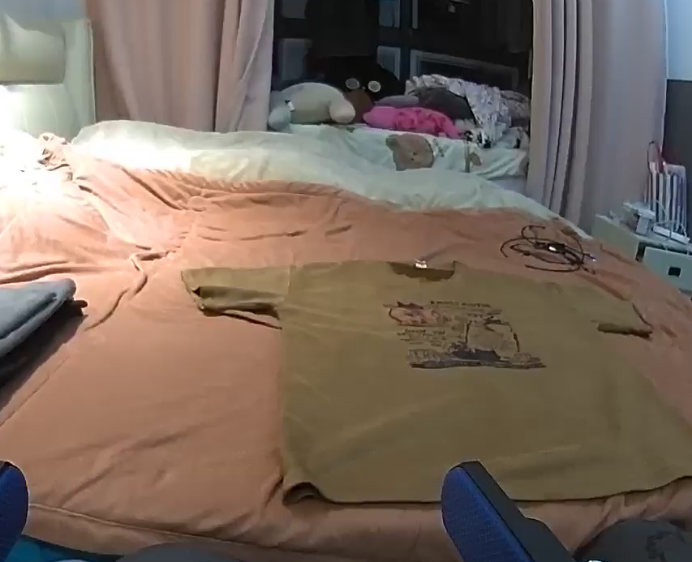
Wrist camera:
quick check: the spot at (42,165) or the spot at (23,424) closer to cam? spot at (23,424)
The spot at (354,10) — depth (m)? 2.147
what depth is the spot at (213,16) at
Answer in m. 1.743
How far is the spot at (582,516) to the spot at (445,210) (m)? 1.096
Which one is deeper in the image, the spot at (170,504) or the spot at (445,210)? spot at (445,210)
